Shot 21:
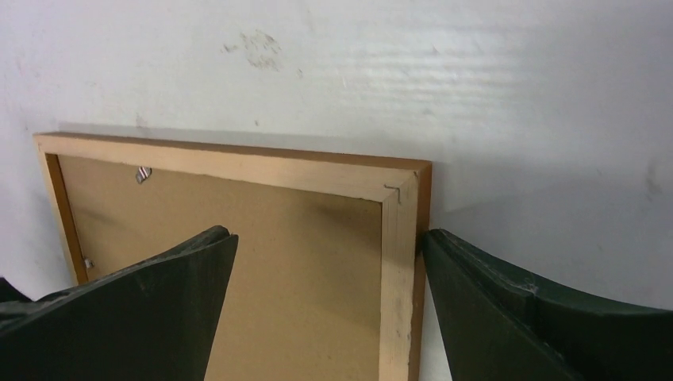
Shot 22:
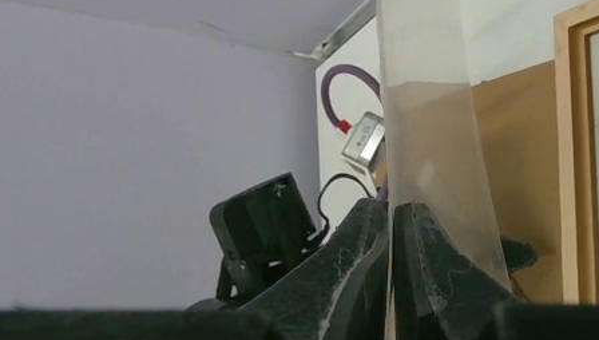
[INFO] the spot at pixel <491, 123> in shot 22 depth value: 526 millimetres
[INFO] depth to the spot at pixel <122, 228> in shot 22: 777 millimetres
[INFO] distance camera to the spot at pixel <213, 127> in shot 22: 859 millimetres
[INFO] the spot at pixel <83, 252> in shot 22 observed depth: 754 millimetres
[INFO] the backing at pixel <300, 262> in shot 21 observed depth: 191 millimetres
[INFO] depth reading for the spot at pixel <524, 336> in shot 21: 72 millimetres
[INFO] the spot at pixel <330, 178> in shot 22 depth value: 822 millimetres
